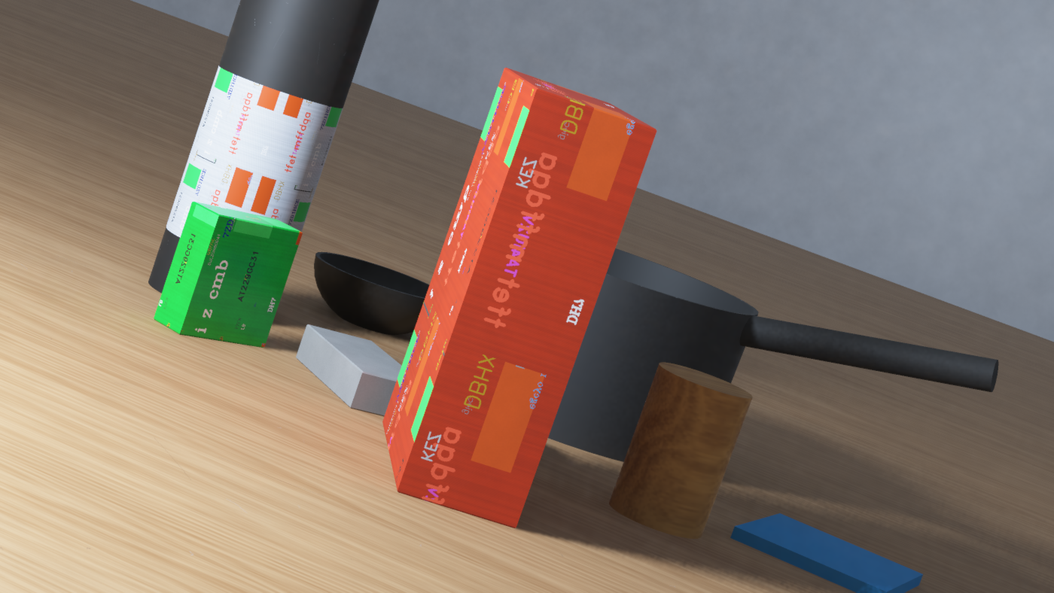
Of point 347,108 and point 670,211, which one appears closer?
point 347,108

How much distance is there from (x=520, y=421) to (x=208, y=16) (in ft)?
11.507

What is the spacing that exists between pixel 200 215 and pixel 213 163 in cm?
10.5

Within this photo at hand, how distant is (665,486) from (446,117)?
3155 millimetres

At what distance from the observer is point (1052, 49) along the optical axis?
404.6cm

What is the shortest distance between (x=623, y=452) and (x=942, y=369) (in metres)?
0.215

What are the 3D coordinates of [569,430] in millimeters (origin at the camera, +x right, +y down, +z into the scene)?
(28, 87, 1452)

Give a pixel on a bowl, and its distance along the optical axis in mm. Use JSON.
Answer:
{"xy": [369, 296], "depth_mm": 1596}

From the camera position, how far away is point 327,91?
147.2 cm

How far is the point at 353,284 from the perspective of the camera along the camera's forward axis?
159.7 cm

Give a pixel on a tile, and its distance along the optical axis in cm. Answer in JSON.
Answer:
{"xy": [826, 555], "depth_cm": 134.8}

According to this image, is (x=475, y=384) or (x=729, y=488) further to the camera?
(x=729, y=488)

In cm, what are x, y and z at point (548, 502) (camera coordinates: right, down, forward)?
(1.2, 11.7, 126.4)

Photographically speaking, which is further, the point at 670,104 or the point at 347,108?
the point at 670,104

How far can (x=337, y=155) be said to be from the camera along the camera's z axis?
2.853m

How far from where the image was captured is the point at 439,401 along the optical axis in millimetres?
1156

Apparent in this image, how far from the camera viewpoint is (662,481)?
1.288m

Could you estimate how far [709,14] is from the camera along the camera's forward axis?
4.235 metres

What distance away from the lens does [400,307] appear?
160.1cm
